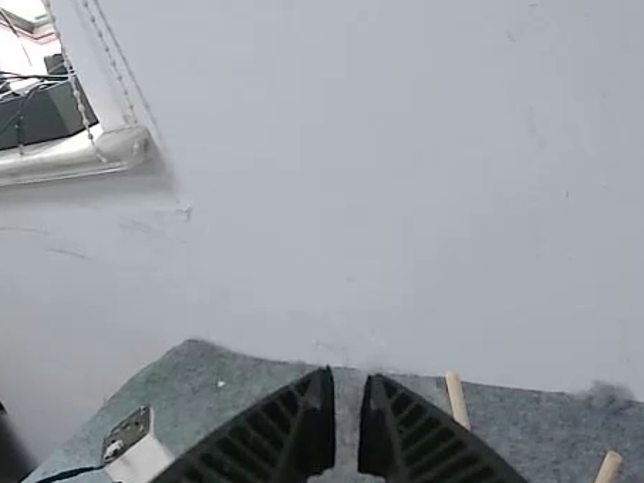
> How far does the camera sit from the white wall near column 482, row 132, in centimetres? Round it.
43 centimetres
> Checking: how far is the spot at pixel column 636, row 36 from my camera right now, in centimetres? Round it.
35 centimetres
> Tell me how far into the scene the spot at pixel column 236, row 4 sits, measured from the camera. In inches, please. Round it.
19 inches
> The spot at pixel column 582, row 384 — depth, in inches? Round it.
19 inches
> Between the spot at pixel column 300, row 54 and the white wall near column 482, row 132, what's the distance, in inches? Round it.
6 inches
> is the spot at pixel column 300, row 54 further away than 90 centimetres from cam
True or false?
False
